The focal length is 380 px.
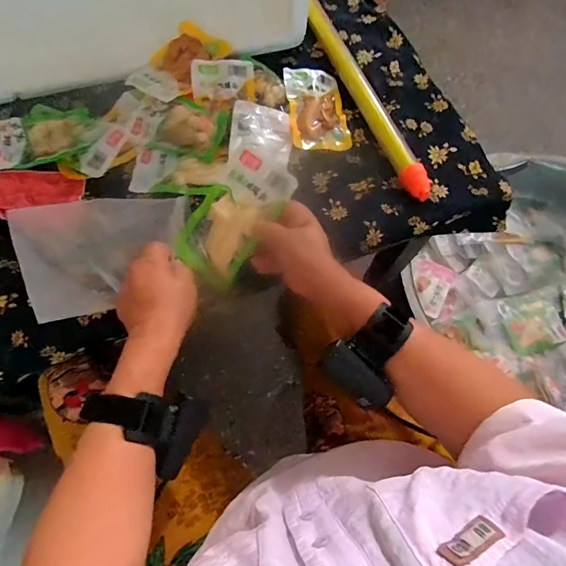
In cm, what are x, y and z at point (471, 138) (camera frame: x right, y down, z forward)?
(26.1, -20.0, 52.7)

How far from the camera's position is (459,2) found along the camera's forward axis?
4.928ft

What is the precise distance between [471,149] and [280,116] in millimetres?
262

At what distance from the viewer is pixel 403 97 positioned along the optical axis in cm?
54.3

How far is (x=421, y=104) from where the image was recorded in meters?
0.546

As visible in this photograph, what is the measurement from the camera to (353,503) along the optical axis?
10.89 inches

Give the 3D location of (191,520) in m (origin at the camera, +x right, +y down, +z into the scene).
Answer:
(-0.090, 0.235, 0.378)

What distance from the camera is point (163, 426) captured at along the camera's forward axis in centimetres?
31.6

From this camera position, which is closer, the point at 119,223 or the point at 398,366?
the point at 398,366

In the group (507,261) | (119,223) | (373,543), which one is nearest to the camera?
(373,543)

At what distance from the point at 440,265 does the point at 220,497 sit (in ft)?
2.355

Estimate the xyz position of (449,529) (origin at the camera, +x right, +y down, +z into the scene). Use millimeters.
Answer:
(92, 135, 210)

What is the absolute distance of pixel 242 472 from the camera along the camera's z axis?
439mm

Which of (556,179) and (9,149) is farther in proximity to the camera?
(556,179)

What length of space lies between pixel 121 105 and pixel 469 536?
579mm

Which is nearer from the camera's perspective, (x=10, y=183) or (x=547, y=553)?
(x=547, y=553)

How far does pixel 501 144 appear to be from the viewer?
130.1 cm

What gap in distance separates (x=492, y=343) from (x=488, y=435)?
0.616 metres

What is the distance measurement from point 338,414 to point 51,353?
31.5 centimetres

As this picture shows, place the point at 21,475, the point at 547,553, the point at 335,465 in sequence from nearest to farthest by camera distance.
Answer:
the point at 547,553 < the point at 335,465 < the point at 21,475

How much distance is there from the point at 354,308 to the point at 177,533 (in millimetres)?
274

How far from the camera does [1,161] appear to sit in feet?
1.470

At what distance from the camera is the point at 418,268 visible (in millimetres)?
900
